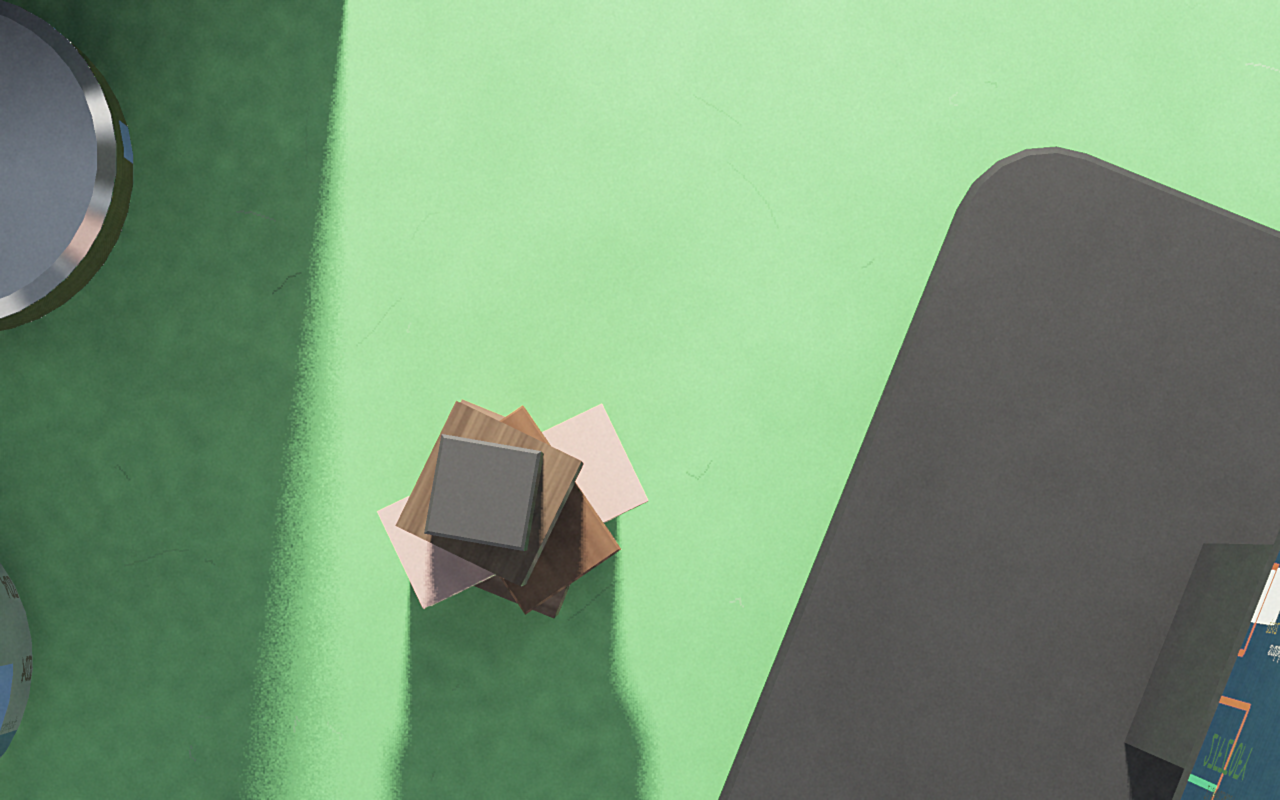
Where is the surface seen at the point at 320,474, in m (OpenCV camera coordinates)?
(-0.083, 0.019, 0.805)

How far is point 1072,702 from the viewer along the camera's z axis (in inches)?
31.20

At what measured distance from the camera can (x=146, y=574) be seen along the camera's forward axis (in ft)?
2.64

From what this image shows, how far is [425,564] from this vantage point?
72.9cm

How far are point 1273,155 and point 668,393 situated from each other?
0.17m

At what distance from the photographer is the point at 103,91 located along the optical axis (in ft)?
2.56

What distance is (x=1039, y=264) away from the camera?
2.616 ft

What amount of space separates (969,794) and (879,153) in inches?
6.61

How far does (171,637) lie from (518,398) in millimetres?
109

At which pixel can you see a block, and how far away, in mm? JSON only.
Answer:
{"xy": [484, 492], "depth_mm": 659}

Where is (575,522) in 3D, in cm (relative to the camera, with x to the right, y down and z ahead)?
(-1.5, 2.8, 71.1)

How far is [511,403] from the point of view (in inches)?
31.72

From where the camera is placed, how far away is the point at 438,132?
809 mm

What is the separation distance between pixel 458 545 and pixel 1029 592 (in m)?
0.18

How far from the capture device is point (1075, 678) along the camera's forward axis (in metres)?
0.79
